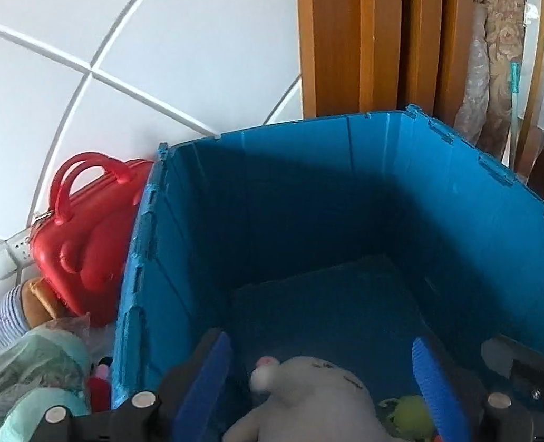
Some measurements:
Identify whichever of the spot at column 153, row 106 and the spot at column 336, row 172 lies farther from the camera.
The spot at column 153, row 106.
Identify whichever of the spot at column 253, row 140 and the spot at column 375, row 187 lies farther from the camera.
The spot at column 375, row 187.
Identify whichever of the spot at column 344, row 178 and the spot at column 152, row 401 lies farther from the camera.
The spot at column 344, row 178.
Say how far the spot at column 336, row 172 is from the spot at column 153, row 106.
15.6 inches.
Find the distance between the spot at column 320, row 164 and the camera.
19.8 inches.
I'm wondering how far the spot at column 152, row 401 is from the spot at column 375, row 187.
20.7 inches.
